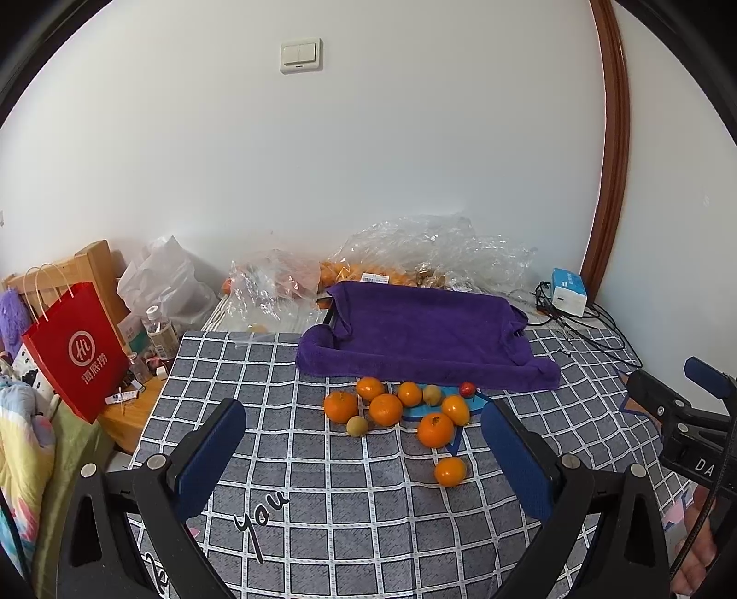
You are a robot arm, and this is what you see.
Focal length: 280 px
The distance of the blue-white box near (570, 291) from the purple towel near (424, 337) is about 39 cm.
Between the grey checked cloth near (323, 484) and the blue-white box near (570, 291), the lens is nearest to the grey checked cloth.
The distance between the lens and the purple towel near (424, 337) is 46 cm.
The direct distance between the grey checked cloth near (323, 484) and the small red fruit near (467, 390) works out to 22 cm.
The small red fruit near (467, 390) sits 35 cm from the camera.
